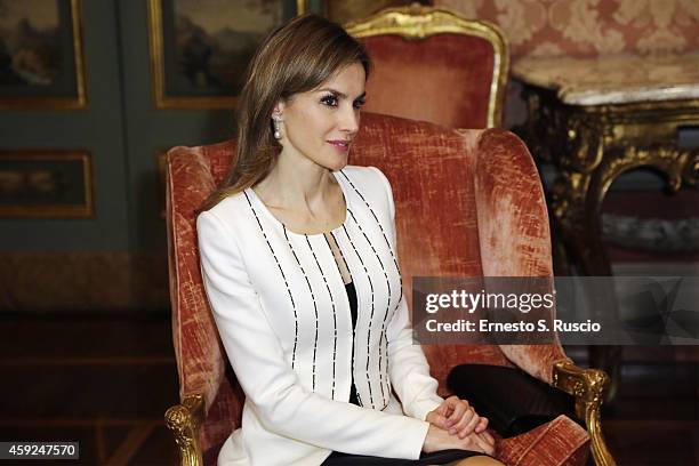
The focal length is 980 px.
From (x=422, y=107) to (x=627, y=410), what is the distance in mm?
1243

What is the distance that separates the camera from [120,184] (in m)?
4.61

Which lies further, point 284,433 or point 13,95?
point 13,95

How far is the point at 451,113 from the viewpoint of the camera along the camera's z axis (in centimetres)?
308

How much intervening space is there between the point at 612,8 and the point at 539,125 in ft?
1.89

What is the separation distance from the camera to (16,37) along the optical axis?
4496 millimetres

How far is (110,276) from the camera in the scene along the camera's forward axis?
465cm

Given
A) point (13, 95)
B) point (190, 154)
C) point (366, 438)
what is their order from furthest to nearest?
point (13, 95), point (190, 154), point (366, 438)

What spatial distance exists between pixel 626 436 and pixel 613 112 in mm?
1032

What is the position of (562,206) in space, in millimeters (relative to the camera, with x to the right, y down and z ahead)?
(658, -83, 3021)

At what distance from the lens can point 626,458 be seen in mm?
2951

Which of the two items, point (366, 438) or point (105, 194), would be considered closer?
point (366, 438)

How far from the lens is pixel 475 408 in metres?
1.98

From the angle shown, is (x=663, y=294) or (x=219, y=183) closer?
(x=219, y=183)

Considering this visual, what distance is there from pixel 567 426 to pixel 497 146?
0.71 m

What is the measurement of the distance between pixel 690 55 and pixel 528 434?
2072 millimetres

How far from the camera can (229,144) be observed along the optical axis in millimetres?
2229

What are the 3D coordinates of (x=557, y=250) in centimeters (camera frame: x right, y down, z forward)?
(72, 6, 336)

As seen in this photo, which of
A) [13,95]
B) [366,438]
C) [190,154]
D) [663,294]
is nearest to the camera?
[366,438]

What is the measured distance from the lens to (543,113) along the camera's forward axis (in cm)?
322

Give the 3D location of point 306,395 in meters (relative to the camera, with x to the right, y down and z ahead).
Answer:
(-0.08, 0.30, 1.78)

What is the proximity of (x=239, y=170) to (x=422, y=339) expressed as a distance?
632mm

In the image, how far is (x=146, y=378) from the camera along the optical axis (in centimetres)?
377
